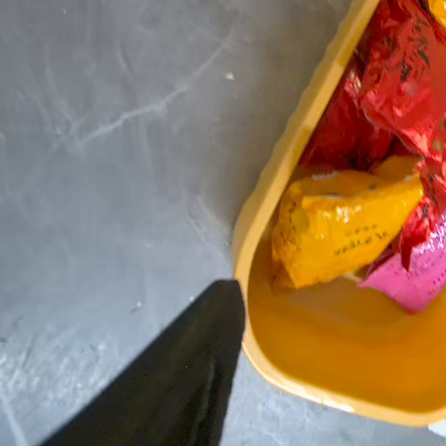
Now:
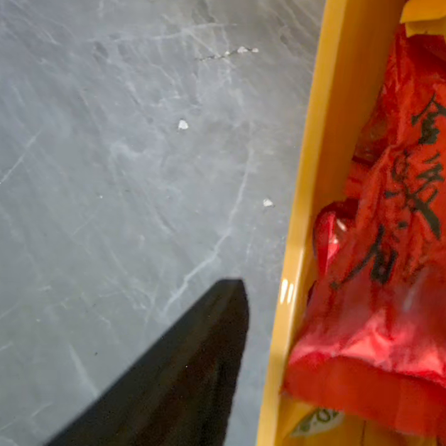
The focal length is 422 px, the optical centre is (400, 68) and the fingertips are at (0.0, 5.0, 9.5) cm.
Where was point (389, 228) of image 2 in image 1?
[412, 57]
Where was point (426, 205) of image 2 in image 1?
[424, 53]
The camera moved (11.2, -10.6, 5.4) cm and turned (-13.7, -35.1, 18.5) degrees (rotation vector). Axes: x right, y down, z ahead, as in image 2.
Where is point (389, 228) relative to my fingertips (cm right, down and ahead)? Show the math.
Match in image 1: (412, 57)
Lens distortion: small
Corrected for the turn = (412, 57) rotated by (13.7, 35.1, -18.5) degrees = (692, -119)
Parallax in y = -119 - 228 = -347 px
Pixels from centre = -119 - 68 = -187 px
Depth = (focal length × move down - pixels from centre × move ahead) / parallax = (422 × (-10.6) - (-187) × 5.4) / (-347) = (-4473.2 - (-1009.8)) / (-347) = -3463.4 / (-347) = 10.0 cm
Right of the camera ≈ -0.3 cm
Down from the camera ≈ 3.6 cm
From the fingertips = (right, down, depth) - fingertips = (-0.3, 3.6, 10.0) - (0.0, 5.0, 9.5) = (-0.3, -1.4, 0.5) cm
Is that point where the fingertips would close? maybe
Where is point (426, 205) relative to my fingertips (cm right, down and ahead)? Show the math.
Match in image 1: (424, 53)
Lens distortion: small
Corrected for the turn = (424, 53) rotated by (13.7, 35.1, -18.5) degrees = (709, -132)
Parallax in y = -132 - 205 = -337 px
Pixels from centre = -132 - 68 = -200 px
Depth = (focal length × move down - pixels from centre × move ahead) / parallax = (422 × (-10.6) - (-200) × 5.4) / (-337) = (-4473.2 - (-1080)) / (-337) = -3393.2 / (-337) = 10.1 cm
Right of the camera ≈ 0.6 cm
Down from the camera ≈ 3.1 cm
From the fingertips = (right, down, depth) - fingertips = (0.6, 3.1, 10.1) - (0.0, 5.0, 9.5) = (0.6, -1.9, 0.6) cm
Is that point where the fingertips would close? maybe
